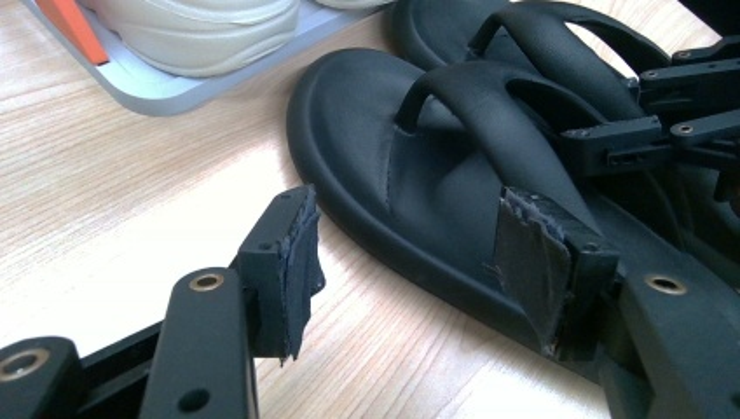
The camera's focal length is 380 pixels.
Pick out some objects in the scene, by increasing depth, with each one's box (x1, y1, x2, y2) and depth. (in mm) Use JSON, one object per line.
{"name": "white shoe", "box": [80, 0, 300, 77], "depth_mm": 157}
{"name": "gray plastic tray", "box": [23, 0, 377, 117], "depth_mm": 169}
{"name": "black flip-flop", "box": [286, 51, 682, 351], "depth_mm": 190}
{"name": "black flip-flop", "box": [393, 0, 670, 120], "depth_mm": 231}

